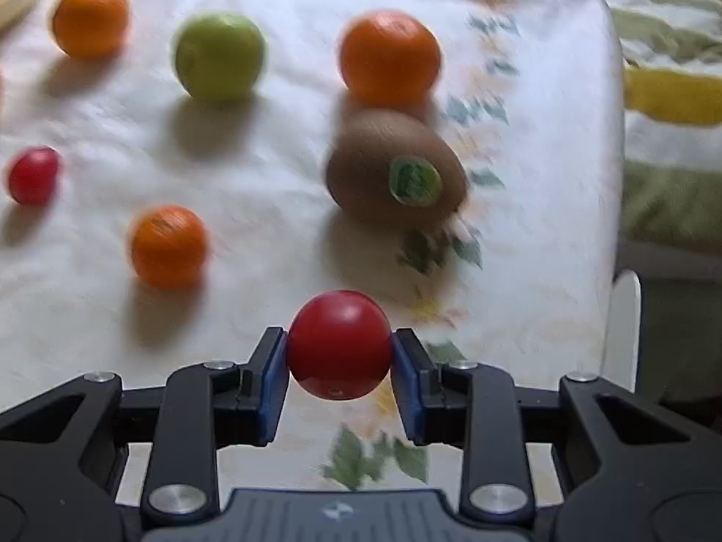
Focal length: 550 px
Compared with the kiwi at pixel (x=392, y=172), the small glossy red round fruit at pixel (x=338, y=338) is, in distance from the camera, closer.
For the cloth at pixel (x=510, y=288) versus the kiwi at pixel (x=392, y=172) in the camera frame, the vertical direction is down.
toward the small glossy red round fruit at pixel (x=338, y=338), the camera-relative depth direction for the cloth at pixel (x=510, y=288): closer
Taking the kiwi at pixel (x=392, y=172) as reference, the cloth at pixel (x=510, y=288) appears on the right side in the photo.
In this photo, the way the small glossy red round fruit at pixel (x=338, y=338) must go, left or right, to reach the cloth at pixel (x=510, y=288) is right.
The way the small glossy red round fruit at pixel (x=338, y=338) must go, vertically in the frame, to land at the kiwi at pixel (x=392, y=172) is up.
